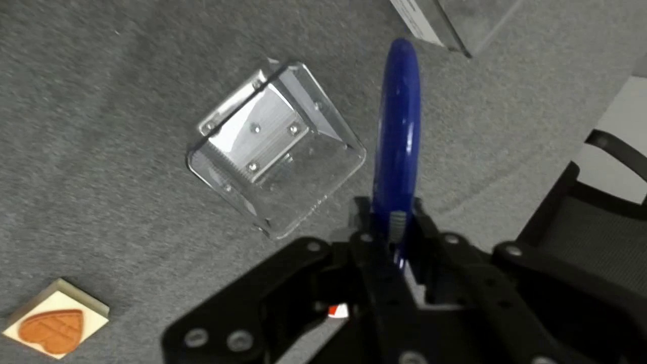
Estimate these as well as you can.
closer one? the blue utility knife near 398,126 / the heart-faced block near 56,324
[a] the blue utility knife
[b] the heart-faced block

[a] the blue utility knife

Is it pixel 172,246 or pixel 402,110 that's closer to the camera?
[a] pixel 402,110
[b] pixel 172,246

[a] pixel 402,110

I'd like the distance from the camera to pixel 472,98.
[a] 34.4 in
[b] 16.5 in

[b] 16.5 in

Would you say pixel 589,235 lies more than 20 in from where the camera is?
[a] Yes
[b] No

[a] Yes

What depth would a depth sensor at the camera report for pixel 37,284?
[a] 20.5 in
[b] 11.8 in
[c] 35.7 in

[b] 11.8 in

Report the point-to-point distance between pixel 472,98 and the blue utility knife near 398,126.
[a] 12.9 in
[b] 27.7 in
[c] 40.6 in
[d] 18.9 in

[a] 12.9 in

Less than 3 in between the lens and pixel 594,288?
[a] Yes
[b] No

[b] No

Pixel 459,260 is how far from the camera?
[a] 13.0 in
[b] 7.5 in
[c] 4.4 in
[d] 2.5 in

[c] 4.4 in

